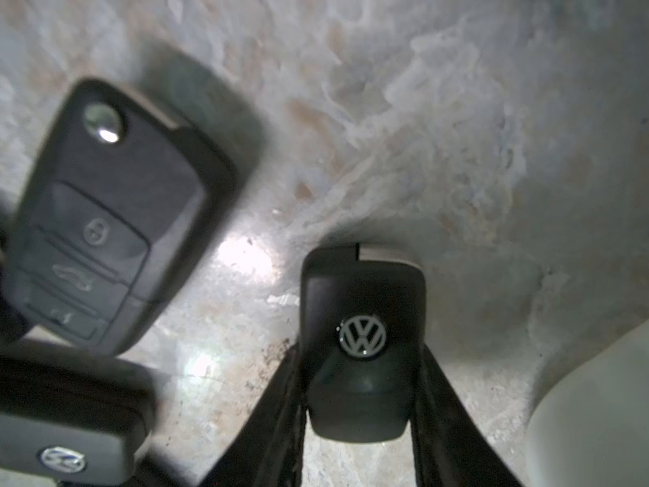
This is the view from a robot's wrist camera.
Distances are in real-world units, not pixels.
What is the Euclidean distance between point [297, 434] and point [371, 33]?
It comes to 10.3 cm.
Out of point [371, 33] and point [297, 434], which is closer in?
Looks like point [371, 33].
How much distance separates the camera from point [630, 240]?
7.3 cm or so.
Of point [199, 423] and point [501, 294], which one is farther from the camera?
My answer is point [199, 423].
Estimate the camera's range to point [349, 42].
It's roughly 6.4 cm from the lens.
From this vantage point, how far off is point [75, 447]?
It's roughly 9.4 cm from the lens.
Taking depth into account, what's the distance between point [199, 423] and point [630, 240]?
About 15.0 cm apart.
